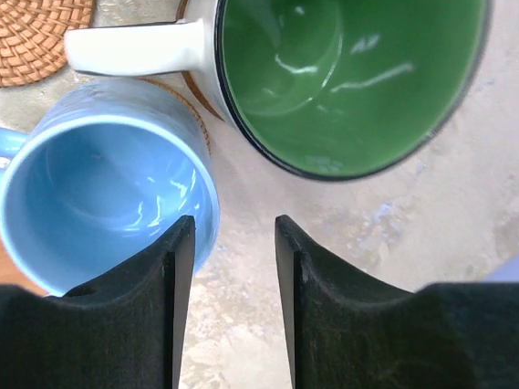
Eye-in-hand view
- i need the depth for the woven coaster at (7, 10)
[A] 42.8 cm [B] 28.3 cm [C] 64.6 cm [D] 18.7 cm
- [D] 18.7 cm
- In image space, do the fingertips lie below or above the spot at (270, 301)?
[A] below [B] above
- [B] above
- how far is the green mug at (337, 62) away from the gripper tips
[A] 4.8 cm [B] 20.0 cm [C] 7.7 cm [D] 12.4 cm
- [D] 12.4 cm
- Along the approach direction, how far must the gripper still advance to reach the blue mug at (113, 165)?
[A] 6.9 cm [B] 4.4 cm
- [A] 6.9 cm
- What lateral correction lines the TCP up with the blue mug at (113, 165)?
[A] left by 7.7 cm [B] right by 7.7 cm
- [A] left by 7.7 cm
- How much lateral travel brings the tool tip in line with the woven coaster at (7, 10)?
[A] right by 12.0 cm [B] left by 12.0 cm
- [B] left by 12.0 cm
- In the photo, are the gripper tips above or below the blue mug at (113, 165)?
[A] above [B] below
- [B] below
